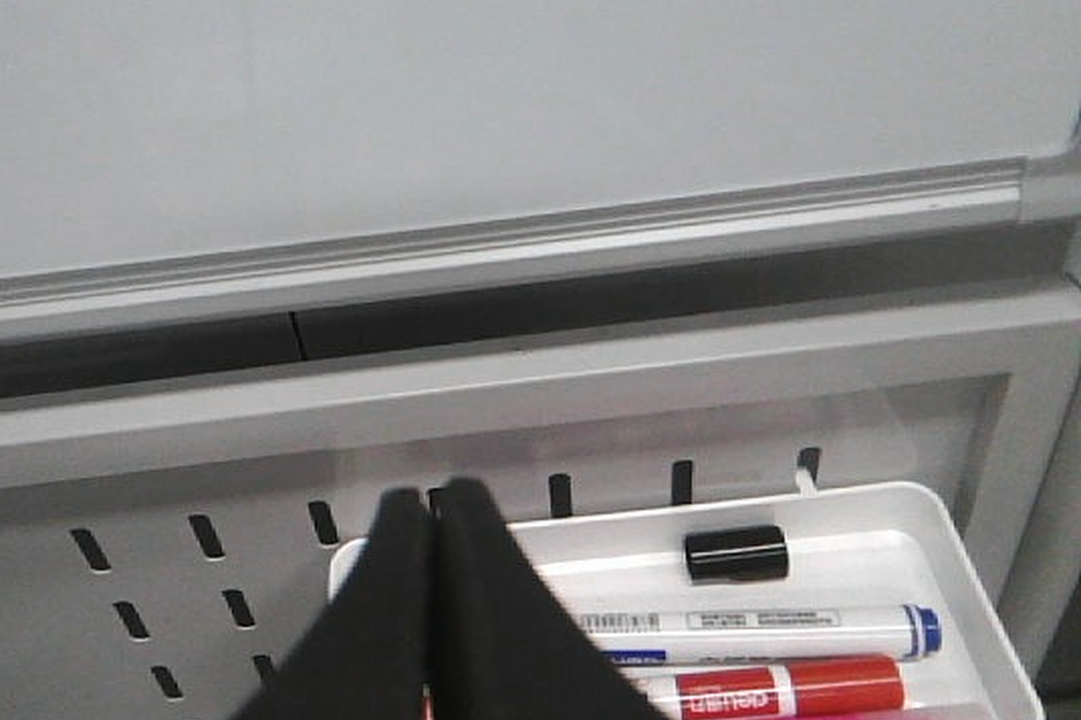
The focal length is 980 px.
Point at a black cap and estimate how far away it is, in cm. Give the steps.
Pixel: (737, 555)
Edge pixels: (687, 561), (787, 550)
Span in pixels = sqrt((787 - 687)**2 + (561 - 550)**2) = 101 px
True span ~ 3.2 cm
Distance from the camera = focal length * true span / span in pixels = 980 * 3.2 / 101 = 31.0 cm
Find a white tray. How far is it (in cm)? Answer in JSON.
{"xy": [981, 636], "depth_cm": 28.5}
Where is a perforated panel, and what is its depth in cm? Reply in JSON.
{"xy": [35, 593], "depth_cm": 35.4}
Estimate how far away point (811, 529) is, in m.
0.33
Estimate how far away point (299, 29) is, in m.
0.22
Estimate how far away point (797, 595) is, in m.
0.31
